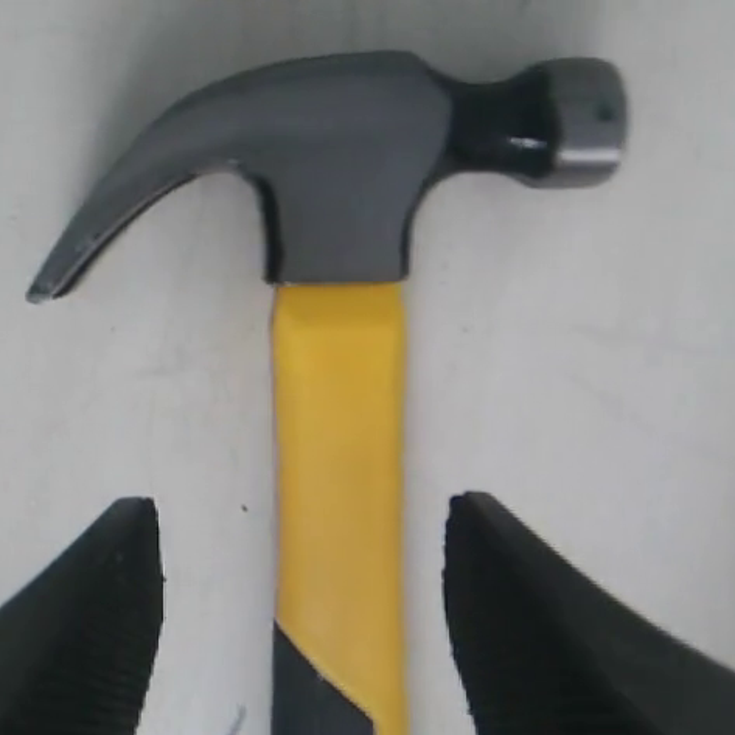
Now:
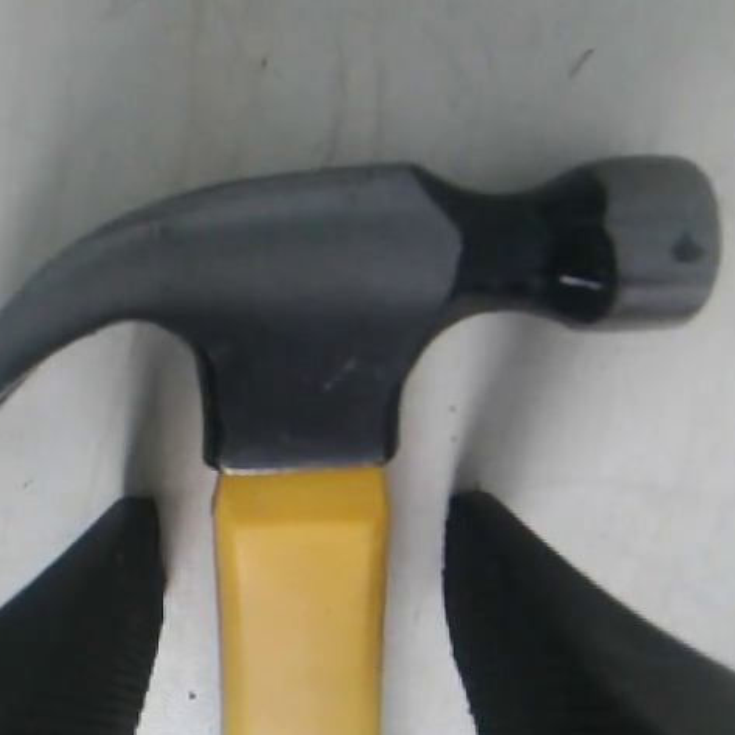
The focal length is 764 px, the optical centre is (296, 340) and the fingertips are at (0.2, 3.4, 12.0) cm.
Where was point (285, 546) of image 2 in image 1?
[329, 343]
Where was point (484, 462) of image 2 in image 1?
[470, 309]
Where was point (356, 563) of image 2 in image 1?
[382, 356]
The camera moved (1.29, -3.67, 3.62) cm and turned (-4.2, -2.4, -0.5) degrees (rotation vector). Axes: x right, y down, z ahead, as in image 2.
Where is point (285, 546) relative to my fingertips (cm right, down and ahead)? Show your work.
Same point in image 1: (329, 343)
Lens distortion: small
With the camera's turn undone = (329, 343) rotated by (4.2, 2.4, 0.5) degrees = (361, 287)
Parallax in y = 287 - 546 = -259 px
Pixels from centre = 287 - 340 = -53 px
Depth = (focal length * move down - pixels from centre * move ahead) / parallax = (764 * (-3.67) - (-53) * 3.62) / (-259) = (-2803.88 - (-191.86)) / (-259) = -2612.02 / (-259) = 10.1 cm
Right of the camera = (x - centre x) * depth / focal length = (285 - 296) * 10.1 / 764 = -0.1 cm
Down from the camera = (y - centre y) * depth / focal length = (546 - 340) * 10.1 / 764 = 2.7 cm
Offset = (right, down, depth) - fingertips = (-0.1, 2.7, 10.1) - (0.2, 3.4, 12.0) = (-0.3, -0.7, -1.9) cm
Between the fingers? maybe
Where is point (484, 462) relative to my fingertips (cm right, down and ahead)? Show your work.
Same point in image 1: (470, 309)
Lens distortion: small
With the camera's turn undone = (470, 309) rotated by (4.2, 2.4, 0.5) degrees = (506, 254)
Parallax in y = 254 - 462 = -208 px
Pixels from centre = 254 - 340 = -86 px
Depth = (focal length * move down - pixels from centre * move ahead) / parallax = (764 * (-3.67) - (-86) * 3.62) / (-208) = (-2803.88 - (-311.32)) / (-208) = -2492.56 / (-208) = 12.0 cm
Right of the camera = (x - centre x) * depth / focal length = (484 - 296) * 12.0 / 764 = 3.0 cm
Down from the camera = (y - centre y) * depth / focal length = (462 - 340) * 12.0 / 764 = 1.9 cm
Offset = (right, down, depth) - fingertips = (3.0, 1.9, 12.0) - (0.2, 3.4, 12.0) = (2.8, -1.5, 0.0) cm
Between the fingers? maybe
